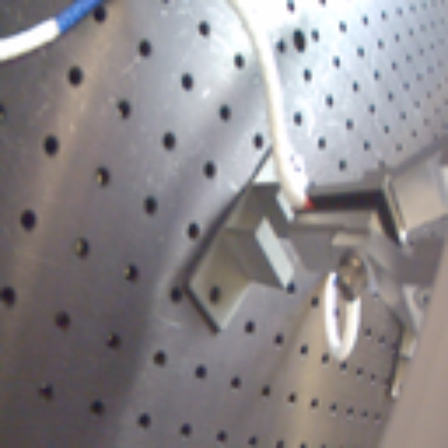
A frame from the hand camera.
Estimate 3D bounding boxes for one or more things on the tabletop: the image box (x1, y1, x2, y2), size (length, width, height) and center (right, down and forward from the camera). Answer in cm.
gray metal bracket: [189, 161, 294, 329], [6.9, 3.0, 2.9], [1.6, 0.9, 18.5] cm

